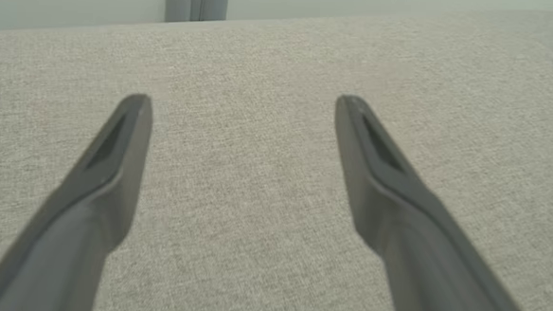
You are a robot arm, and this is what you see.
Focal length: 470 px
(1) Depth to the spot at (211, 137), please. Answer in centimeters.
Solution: 24.7
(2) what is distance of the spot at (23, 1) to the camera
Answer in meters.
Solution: 0.529
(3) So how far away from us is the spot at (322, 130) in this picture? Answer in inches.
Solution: 10.6
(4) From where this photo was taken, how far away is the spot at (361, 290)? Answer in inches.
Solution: 8.1
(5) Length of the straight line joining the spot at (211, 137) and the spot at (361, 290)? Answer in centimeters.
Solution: 10.3
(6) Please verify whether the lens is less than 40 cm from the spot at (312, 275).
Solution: yep
